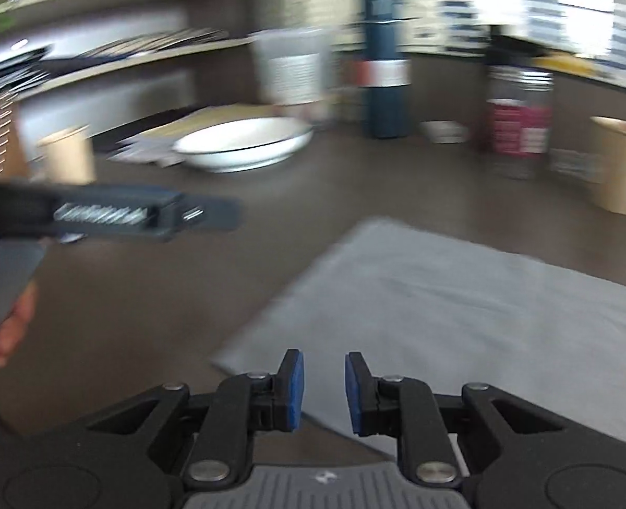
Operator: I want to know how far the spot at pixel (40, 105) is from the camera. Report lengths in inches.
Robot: 29.7
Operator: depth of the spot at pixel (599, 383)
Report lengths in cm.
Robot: 16.2
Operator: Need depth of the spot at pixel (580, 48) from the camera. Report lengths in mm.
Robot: 412
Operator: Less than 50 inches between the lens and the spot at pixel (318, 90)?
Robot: yes
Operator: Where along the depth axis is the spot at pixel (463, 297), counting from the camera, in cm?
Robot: 24.1
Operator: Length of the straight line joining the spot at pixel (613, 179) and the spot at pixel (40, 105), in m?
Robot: 1.144
